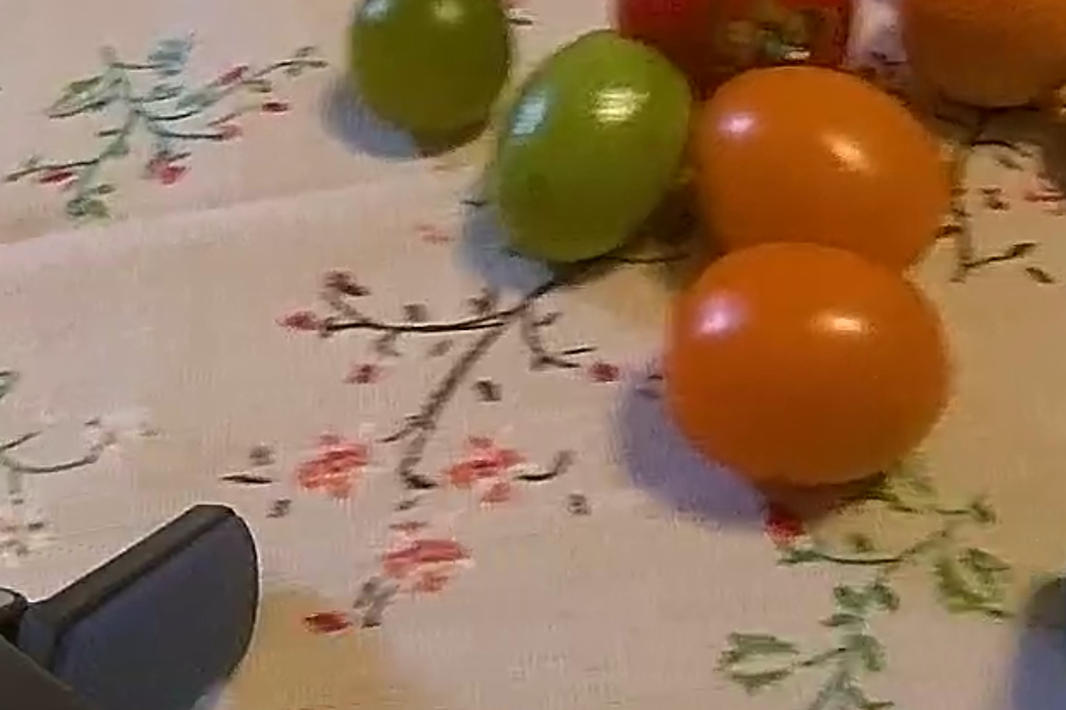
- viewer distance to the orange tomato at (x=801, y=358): 15 cm
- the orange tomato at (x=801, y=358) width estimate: 4 cm
